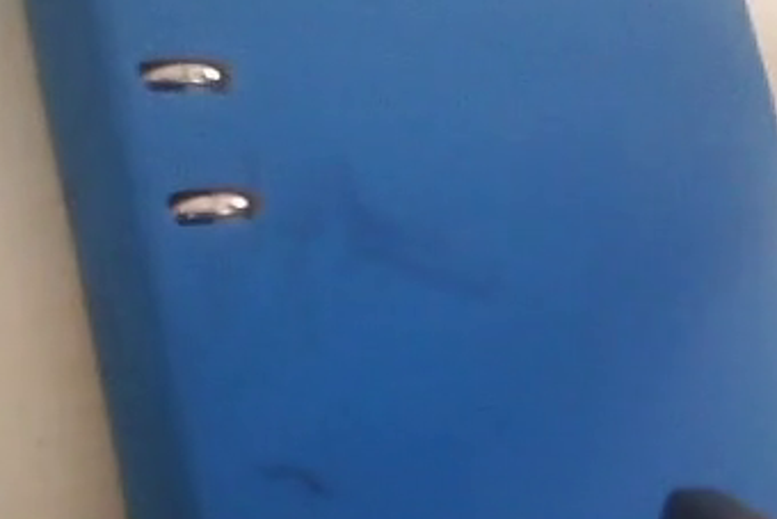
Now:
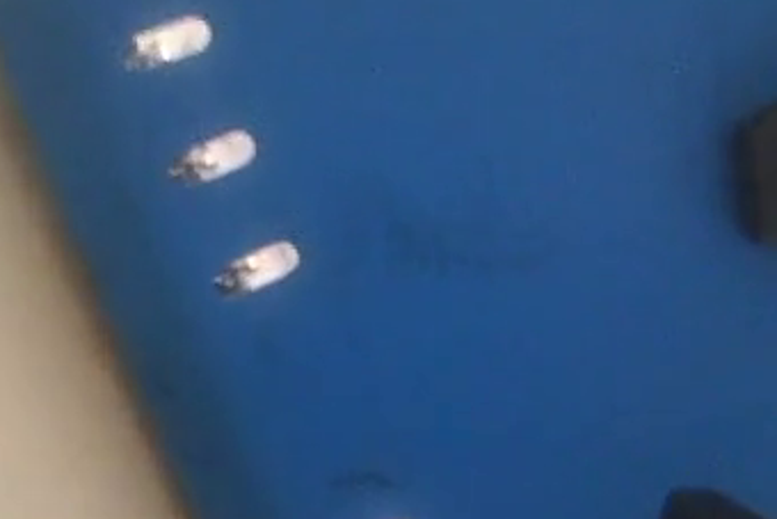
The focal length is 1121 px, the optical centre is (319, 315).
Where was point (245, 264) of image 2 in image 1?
moved
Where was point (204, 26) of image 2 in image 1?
moved
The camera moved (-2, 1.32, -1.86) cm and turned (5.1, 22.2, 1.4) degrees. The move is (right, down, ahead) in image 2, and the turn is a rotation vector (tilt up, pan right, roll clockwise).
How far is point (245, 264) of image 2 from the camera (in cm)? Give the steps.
Same point in image 1: it moved, so can't triangulate
Estimated depth ≈ 15.0 cm
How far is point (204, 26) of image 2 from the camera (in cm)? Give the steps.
Same point in image 1: it moved, so can't triangulate
Estimated depth ≈ 14.7 cm
